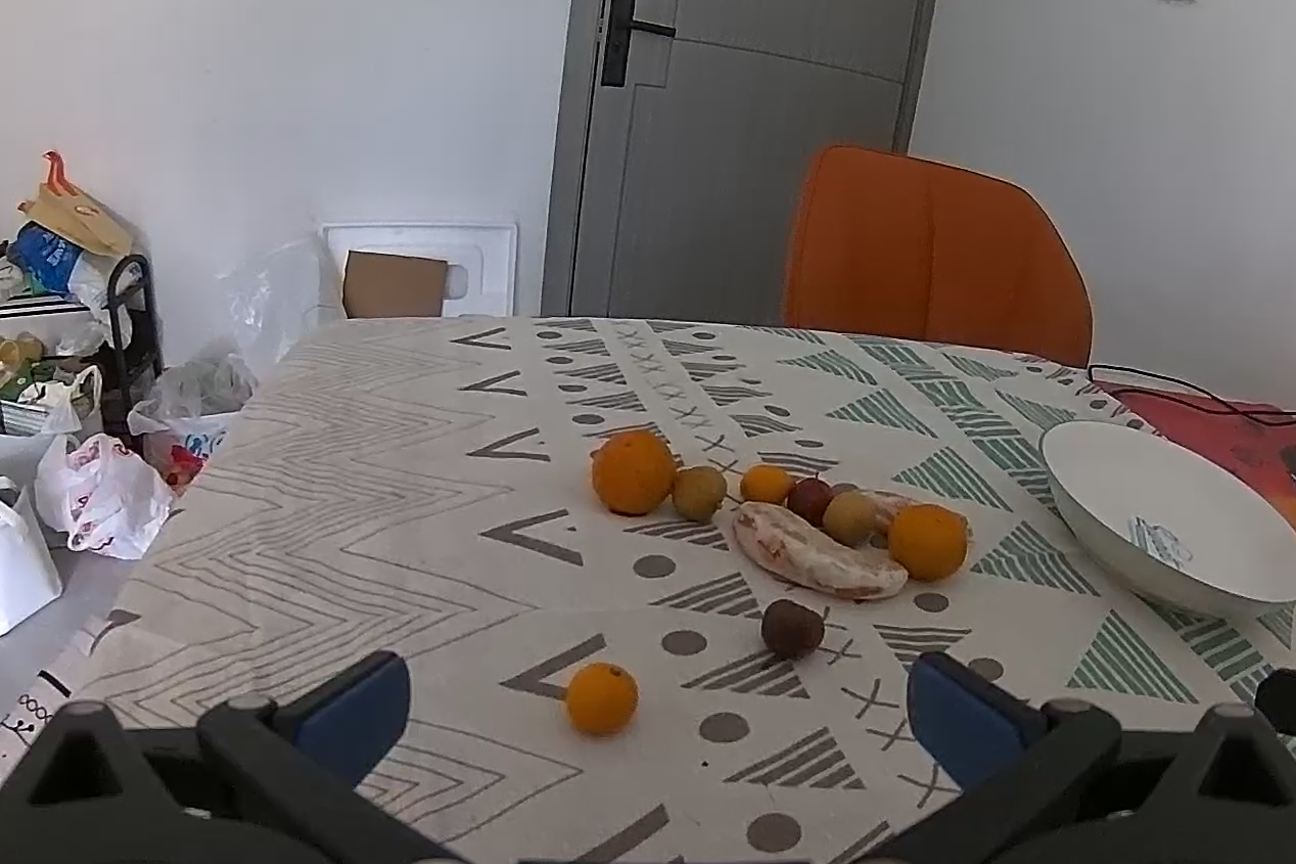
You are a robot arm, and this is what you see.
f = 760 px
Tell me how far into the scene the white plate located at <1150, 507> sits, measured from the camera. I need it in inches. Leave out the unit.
17.3

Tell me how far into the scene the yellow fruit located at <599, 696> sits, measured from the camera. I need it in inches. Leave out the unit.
9.7

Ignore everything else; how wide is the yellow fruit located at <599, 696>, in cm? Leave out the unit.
2.4

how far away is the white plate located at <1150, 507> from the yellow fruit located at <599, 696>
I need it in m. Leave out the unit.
0.405

